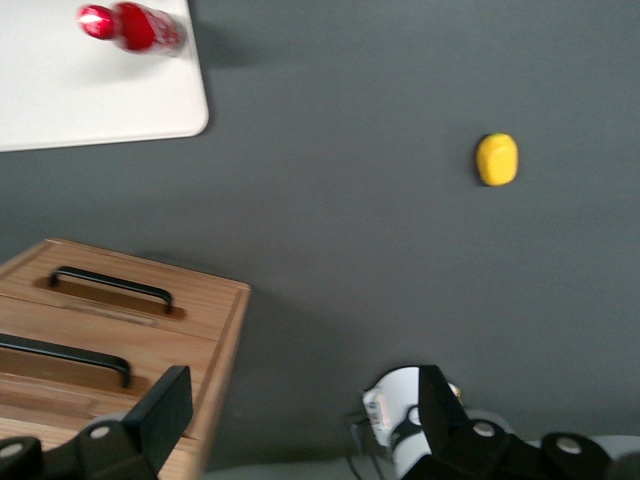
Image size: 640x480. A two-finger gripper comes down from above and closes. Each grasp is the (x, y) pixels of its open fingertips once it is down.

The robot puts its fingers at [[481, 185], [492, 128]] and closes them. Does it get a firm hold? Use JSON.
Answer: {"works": true}

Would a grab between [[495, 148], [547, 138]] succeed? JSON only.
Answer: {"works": false, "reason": "finger_hits_object"}

